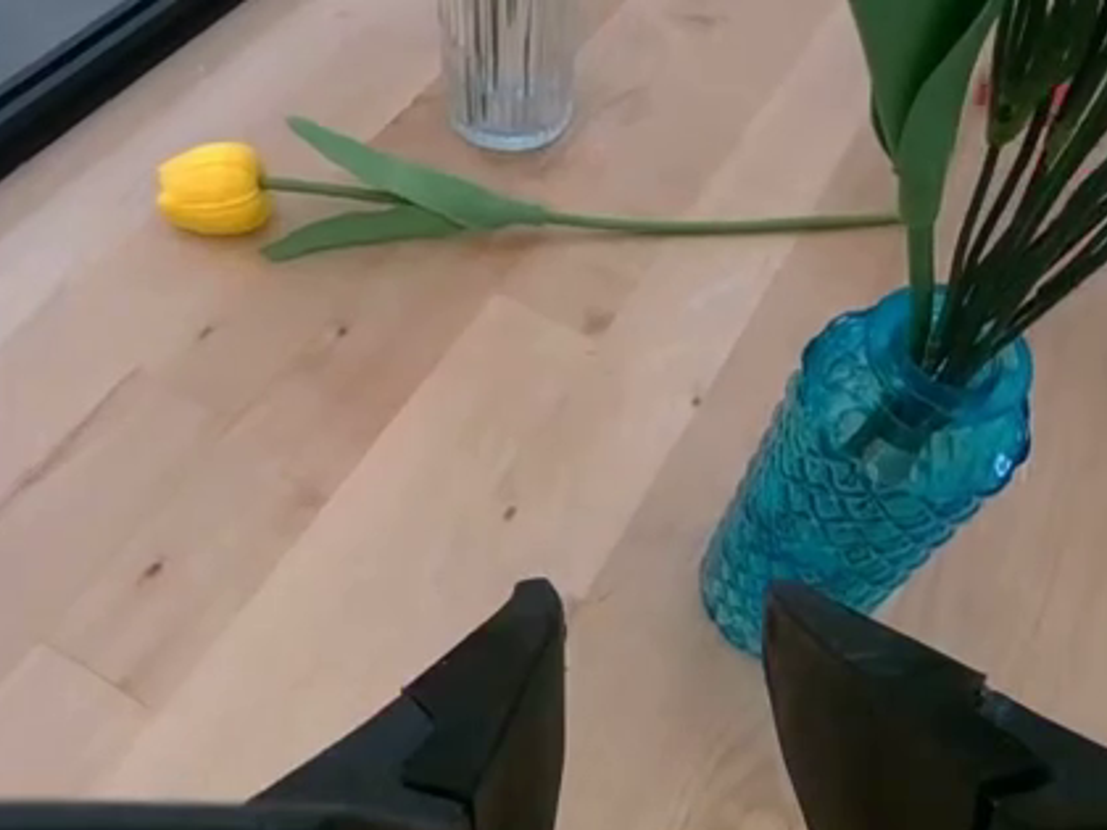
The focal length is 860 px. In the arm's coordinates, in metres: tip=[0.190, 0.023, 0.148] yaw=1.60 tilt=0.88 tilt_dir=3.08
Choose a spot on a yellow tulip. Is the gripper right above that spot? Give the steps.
Yellow tulip: pixel (217, 188)
Where the gripper would land: (552, 826)
Offset right in the picture: about -0.138 m
Offset up in the picture: about 0.231 m
Picture right, in the arm's axes = (cos(yaw), sin(yaw)) = (cos(1.60), sin(1.60)) = (-0.029, 1.000)
Picture up, in the arm's axes = (-sin(yaw), cos(yaw)) = (-1.000, -0.029)
Move = offset right * picture right + offset up * picture up = -0.138 * (-0.029, 1.000) + 0.231 * (-1.000, -0.029) = (-0.227, -0.145) m
New position = tip + move = (0.190, 0.023) + (-0.227, -0.145) = (-0.037, -0.122) m
Length of the move = sqrt((-0.227)^2 + (-0.145)^2) = 0.269 m
Lined up (within 0.02 m)? 0.269 >= 0.02, so no
